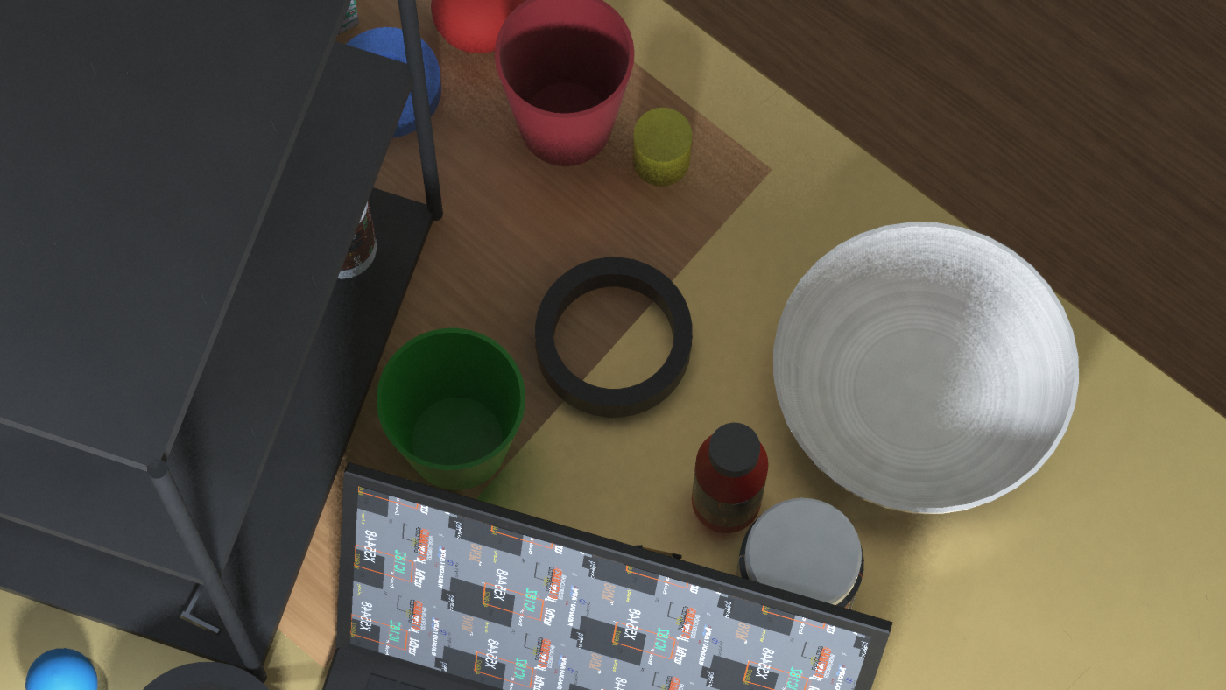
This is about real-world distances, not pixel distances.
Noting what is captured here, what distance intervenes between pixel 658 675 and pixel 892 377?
0.886 ft

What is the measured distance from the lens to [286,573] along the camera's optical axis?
72.12 inches

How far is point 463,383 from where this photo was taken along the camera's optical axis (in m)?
1.859

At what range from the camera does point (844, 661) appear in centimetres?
167.0

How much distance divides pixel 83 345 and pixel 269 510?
1.462 ft

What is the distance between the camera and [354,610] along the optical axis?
177.7 centimetres

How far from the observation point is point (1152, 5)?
9.817 ft

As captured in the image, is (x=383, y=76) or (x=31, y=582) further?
(x=31, y=582)

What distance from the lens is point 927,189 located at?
292.8 centimetres

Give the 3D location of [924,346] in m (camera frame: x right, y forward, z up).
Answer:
(0.197, 1.890, -0.001)

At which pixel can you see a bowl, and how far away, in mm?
[926,368], 1886 mm

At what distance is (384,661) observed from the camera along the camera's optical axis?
1.815 m

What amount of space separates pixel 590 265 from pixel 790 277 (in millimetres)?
130

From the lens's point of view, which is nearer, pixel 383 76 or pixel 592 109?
pixel 383 76

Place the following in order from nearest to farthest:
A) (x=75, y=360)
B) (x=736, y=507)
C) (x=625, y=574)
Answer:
(x=75, y=360) < (x=625, y=574) < (x=736, y=507)

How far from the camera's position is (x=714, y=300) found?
1903 millimetres

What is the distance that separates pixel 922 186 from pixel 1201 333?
304mm

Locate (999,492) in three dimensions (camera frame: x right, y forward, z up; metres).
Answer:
(0.234, 1.809, -0.089)
